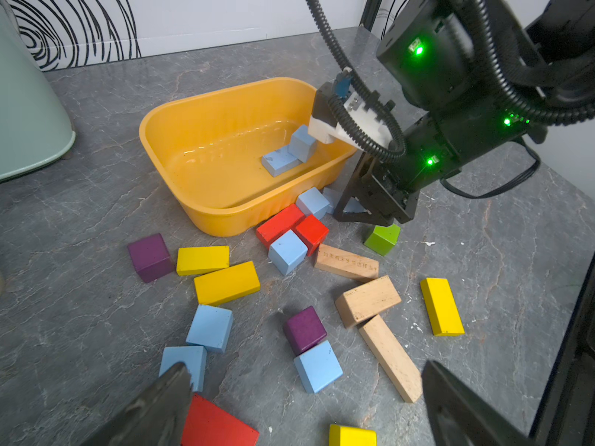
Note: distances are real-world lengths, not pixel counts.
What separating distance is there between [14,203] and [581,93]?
479mm

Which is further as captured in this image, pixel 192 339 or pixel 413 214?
pixel 413 214

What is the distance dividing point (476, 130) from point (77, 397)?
1.206 feet

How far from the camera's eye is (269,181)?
13.58 inches

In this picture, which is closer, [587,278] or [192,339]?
[192,339]

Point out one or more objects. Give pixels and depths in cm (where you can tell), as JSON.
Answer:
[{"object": "cube", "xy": [317, 367], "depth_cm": 21.3}, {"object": "yellow tray", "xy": [182, 154], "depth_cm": 33.4}, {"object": "blue block", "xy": [354, 207]}]

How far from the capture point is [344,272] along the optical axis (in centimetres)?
28.8

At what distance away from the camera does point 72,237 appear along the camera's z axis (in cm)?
26.1

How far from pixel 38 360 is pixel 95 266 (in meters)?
0.08

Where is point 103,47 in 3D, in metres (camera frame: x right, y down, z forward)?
(-0.326, -0.277, 0.434)

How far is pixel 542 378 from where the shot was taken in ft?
0.90

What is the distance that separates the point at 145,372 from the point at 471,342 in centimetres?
33.7

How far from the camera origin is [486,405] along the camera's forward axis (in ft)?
0.22

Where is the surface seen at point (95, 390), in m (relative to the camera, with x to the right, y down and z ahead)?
(-0.161, 0.125, 0.203)

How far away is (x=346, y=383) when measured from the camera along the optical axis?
23.7cm

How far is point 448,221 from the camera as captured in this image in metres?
0.37

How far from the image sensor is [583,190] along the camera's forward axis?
0.52 meters

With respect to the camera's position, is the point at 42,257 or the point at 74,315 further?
the point at 42,257
